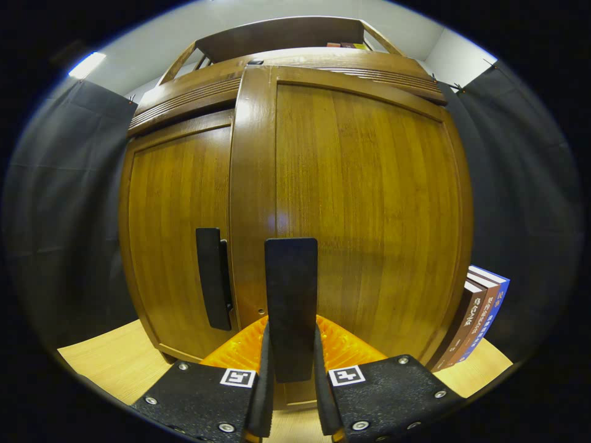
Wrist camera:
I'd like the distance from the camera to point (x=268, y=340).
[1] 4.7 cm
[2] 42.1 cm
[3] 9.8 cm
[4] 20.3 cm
[3] 9.8 cm
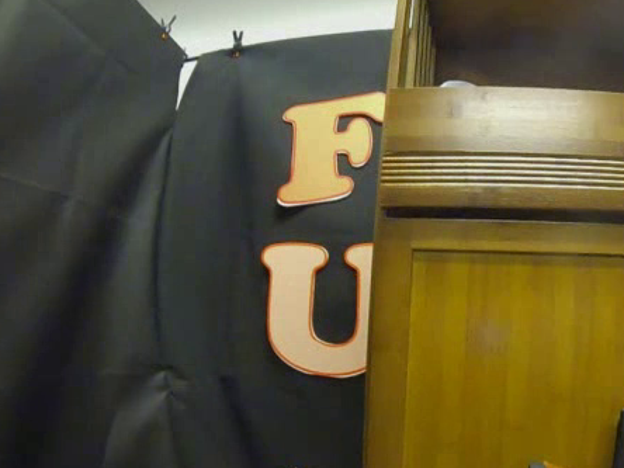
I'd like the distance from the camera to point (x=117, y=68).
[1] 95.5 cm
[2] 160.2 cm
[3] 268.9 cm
[1] 95.5 cm
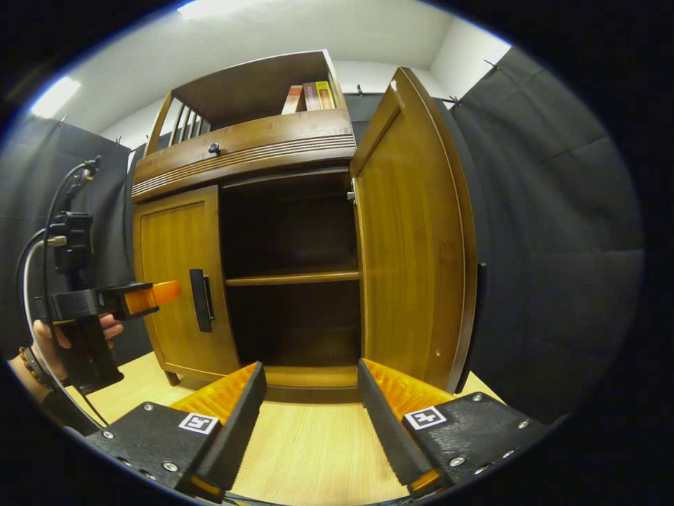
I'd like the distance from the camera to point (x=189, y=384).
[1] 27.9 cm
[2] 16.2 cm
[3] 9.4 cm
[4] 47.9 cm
[4] 47.9 cm
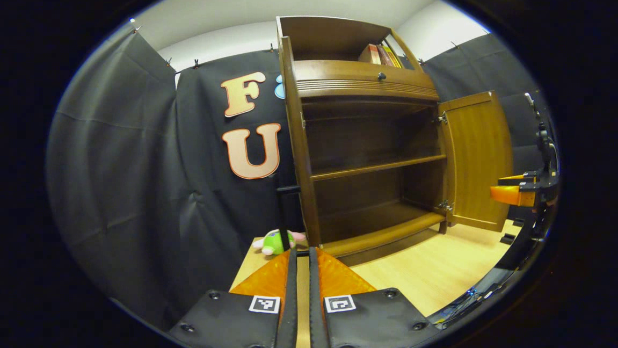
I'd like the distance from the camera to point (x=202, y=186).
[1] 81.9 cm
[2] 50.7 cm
[1] 81.9 cm
